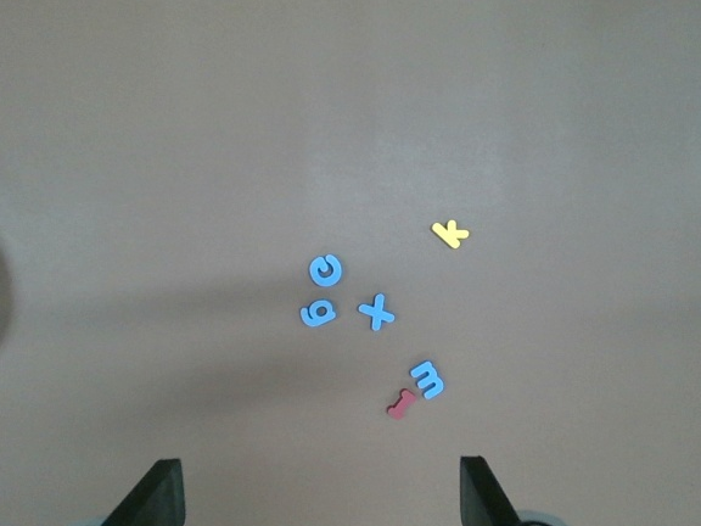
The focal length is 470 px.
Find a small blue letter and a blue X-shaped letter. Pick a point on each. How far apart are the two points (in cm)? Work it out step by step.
Small blue letter: pixel (324, 267), depth ≈ 47.4 cm
Blue X-shaped letter: pixel (376, 312), depth ≈ 48.2 cm
Gap across the image ≈ 7.0 cm
Depth gap = 48.2 − 47.4 = 0.8 cm
Distance = √(gap across the image² + depth gap²) = √(7.0² + 0.8²) = 7.0 cm
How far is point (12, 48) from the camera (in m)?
0.44
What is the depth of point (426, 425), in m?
0.50
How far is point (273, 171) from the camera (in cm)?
46.5
